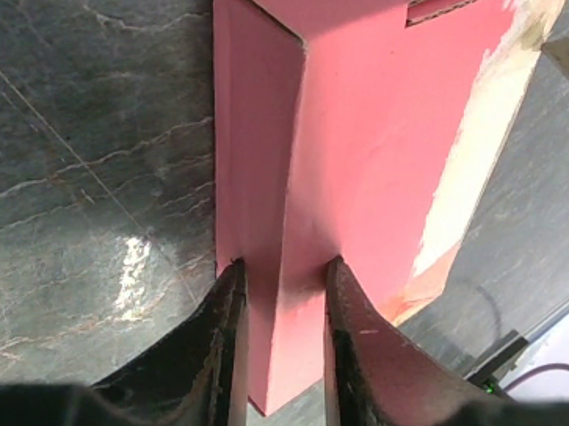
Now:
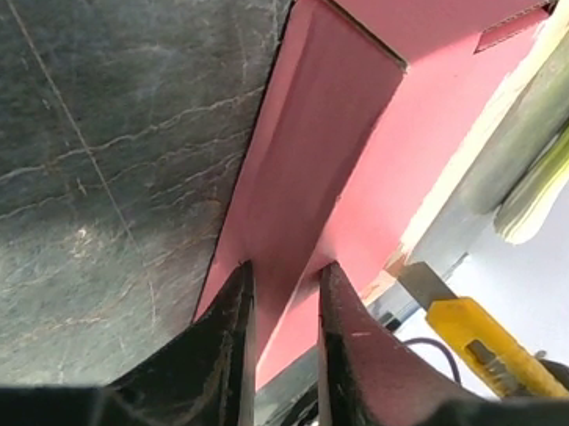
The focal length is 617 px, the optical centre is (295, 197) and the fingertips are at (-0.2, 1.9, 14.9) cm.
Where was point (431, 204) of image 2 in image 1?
[453, 201]
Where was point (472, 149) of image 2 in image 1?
[484, 138]
